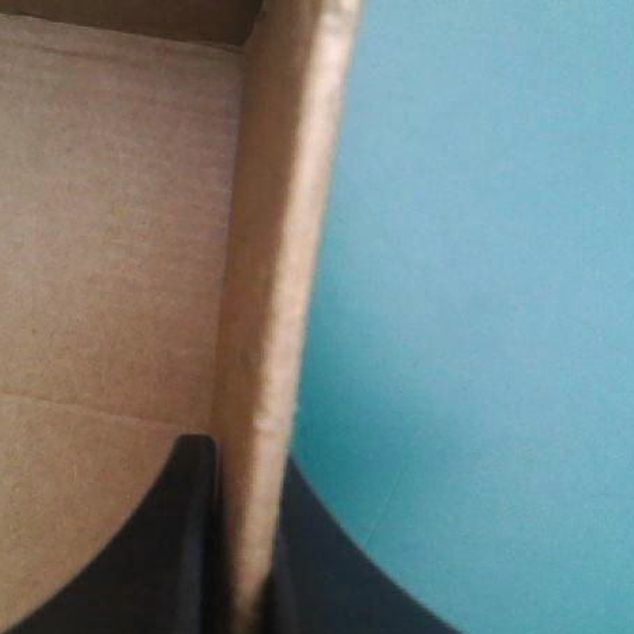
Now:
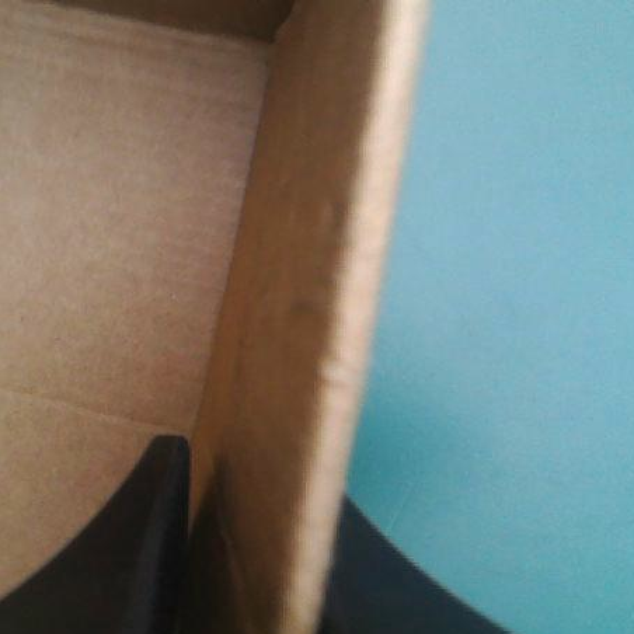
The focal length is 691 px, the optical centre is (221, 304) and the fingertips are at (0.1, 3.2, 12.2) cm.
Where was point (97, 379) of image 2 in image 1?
[107, 383]
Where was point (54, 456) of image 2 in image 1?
[73, 455]
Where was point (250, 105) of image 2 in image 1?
[232, 113]
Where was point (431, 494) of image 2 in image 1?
[421, 496]
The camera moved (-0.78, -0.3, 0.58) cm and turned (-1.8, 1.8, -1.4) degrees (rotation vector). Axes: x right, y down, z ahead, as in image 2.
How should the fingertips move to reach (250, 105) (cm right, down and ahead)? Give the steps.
In image 1: (232, 113)
Lens distortion: small
With the camera's turn undone = (232, 113) rotated by (1.8, -1.8, 1.4) degrees = (215, 90)
Parallax in x = 215 - 250 = -35 px
Pixels from centre = 215 - 221 = -6 px
Depth = (focal length × move right - pixels from centre × move ahead) / parallax = (691 × (-0.78) - (-6) × 0.58) / (-35) = (-538.98 - (-3.48)) / (-35) = -535.5 / (-35) = 15.3 cm
Right of the camera = (x - centre x) × depth / focal length = (250 - 221) × 15.3 / 691 = 0.6 cm
Down from the camera = (y - centre y) × depth / focal length = (105 - 304) × 15.3 / 691 = -4.4 cm
From the fingertips = (right, down, depth) - fingertips = (0.6, -4.4, 15.3) - (0.1, 3.2, 12.2) = (0.5, -7.6, 3.1) cm
Between the fingers? no
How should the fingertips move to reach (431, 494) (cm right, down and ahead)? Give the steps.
In image 1: (421, 496)
Lens distortion: small
With the camera's turn undone = (421, 496) rotated by (1.8, -1.8, 1.4) degrees = (392, 476)
Parallax in x = 392 - 431 = -39 px
Pixels from centre = 392 - 221 = 171 px
Depth = (focal length × move right - pixels from centre × move ahead) / parallax = (691 × (-0.78) - 171 × 0.58) / (-39) = (-538.98 - 99.18) / (-39) = -638.16 / (-39) = 16.4 cm
Right of the camera = (x - centre x) × depth / focal length = (431 - 221) × 16.4 / 691 = 5.0 cm
Down from the camera = (y - centre y) × depth / focal length = (494 - 304) × 16.4 / 691 = 4.5 cm
From the fingertips = (right, down, depth) - fingertips = (5.0, 4.5, 16.4) - (0.1, 3.2, 12.2) = (4.9, 1.3, 4.2) cm
Between the fingers? no
